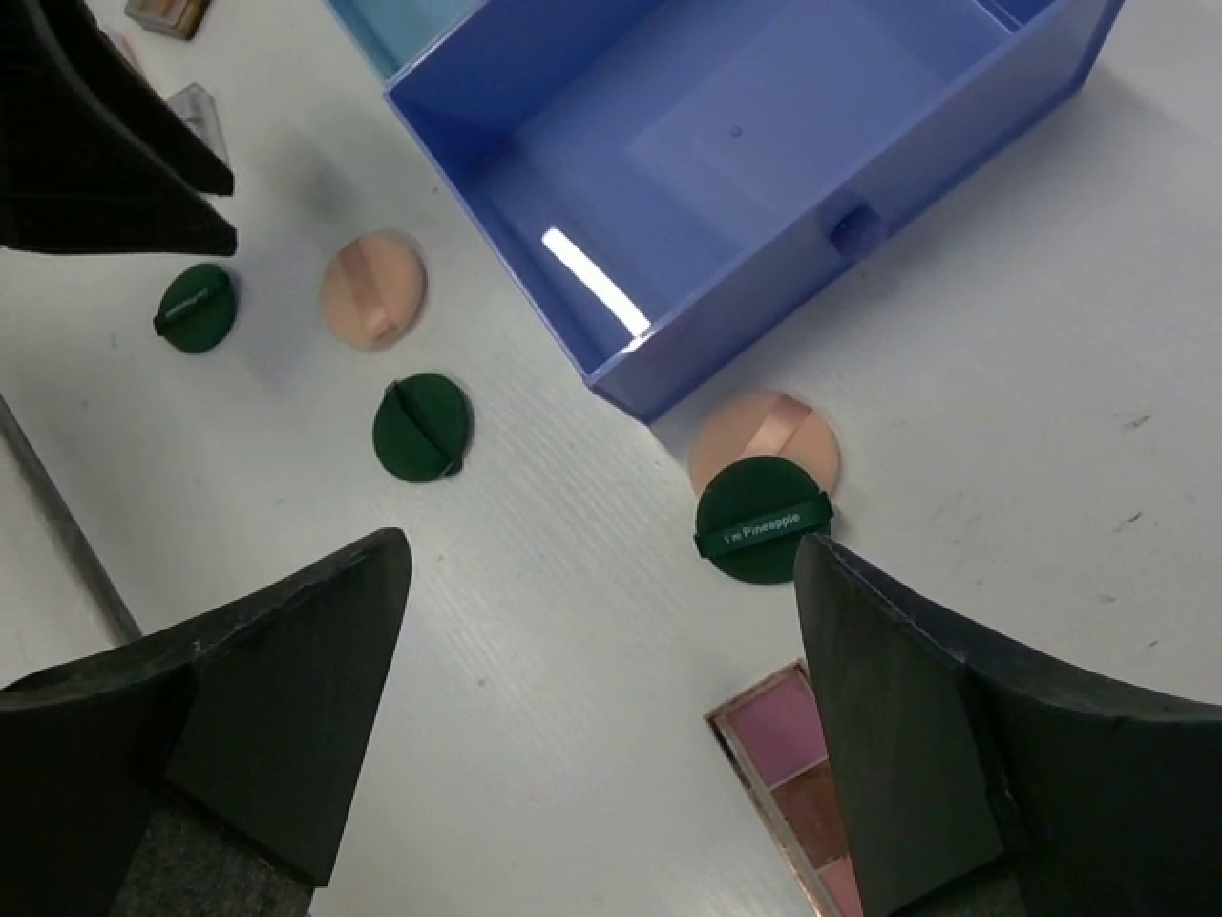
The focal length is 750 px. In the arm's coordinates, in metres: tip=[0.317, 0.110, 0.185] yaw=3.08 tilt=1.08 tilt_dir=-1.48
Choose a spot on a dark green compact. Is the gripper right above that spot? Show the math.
Dark green compact: pixel (760, 505)
Spot straight below the gripper: (729, 574)
Offset right in the picture ~ 0.014 m
Offset up in the picture ~ 0.026 m
Picture right, in the arm's axes = (cos(yaw), sin(yaw)) = (cos(3.08), sin(3.08)) = (-0.998, 0.062)
Picture up, in the arm's axes = (-sin(yaw), cos(yaw)) = (-0.062, -0.998)
Move = offset right * picture right + offset up * picture up = 0.014 * (-0.998, 0.062) + 0.026 * (-0.062, -0.998) = (-0.016, -0.025) m
Goal = tip + move = (0.317, 0.110) + (-0.016, -0.025) = (0.301, 0.085) m
Distance to move = sqrt((-0.016)**2 + (-0.025)**2) = 0.030 m
Lined up (within 0.02 m)? 0.030 >= 0.02, so no
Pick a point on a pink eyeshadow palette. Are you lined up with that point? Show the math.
Pink eyeshadow palette: pixel (770, 730)
Spot straight below the gripper: (729, 574)
Offset right in the picture ~ 0.014 m
Offset up in the picture ~ -0.059 m
Picture right, in the arm's axes = (cos(yaw), sin(yaw)) = (cos(3.08), sin(3.08)) = (-0.998, 0.062)
Picture up, in the arm's axes = (-sin(yaw), cos(yaw)) = (-0.062, -0.998)
Move = offset right * picture right + offset up * picture up = 0.014 * (-0.998, 0.062) + (-0.059) * (-0.062, -0.998) = (-0.010, 0.060) m
Goal = tip + move = (0.317, 0.110) + (-0.010, 0.060) = (0.307, 0.170) m
Distance to move = sqrt((-0.010)**2 + 0.060**2) = 0.061 m
Lined up (within 0.02 m)? 0.061 >= 0.02, so no
